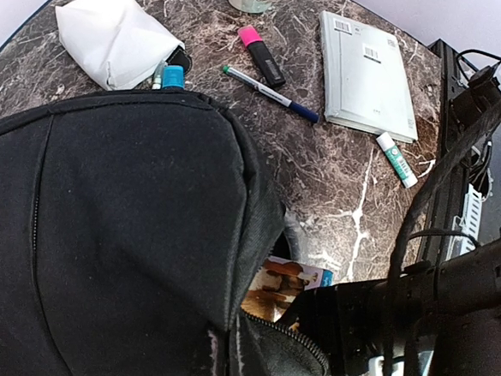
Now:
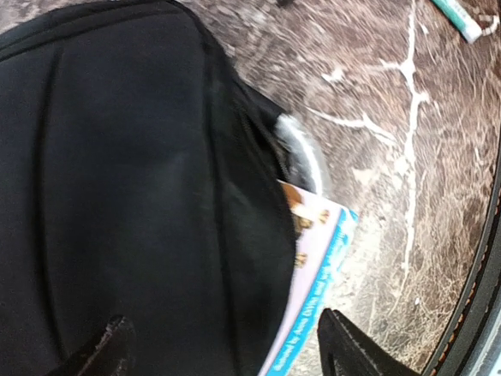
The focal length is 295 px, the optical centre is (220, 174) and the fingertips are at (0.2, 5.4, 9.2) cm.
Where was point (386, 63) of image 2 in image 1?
[343, 212]
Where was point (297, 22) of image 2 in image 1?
[288, 179]
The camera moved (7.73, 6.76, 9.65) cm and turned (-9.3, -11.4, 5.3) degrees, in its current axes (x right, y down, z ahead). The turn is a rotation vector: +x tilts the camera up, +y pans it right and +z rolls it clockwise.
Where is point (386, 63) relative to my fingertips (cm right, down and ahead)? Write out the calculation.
In image 1: (343, 212)
Lens distortion: too large to triangulate
Depth by eye ~ 20.3 cm
Right of the camera ~ 13.6 cm
Down from the camera ~ -9.0 cm
Offset = (right, down, depth) - fingertips = (13.6, -9.0, 20.3) - (0.2, 5.4, 9.2) = (13.4, -14.4, 11.1) cm
Would the fingertips close on that exact spot? no
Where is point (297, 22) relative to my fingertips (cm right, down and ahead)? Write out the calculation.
In image 1: (288, 179)
Lens distortion: too large to triangulate
Depth by eye ~ 21.7 cm
Right of the camera ~ 6.4 cm
Down from the camera ~ -12.6 cm
Offset = (right, down, depth) - fingertips = (6.4, -12.6, 21.7) - (0.2, 5.4, 9.2) = (6.2, -18.0, 12.5) cm
Would the fingertips close on that exact spot? no
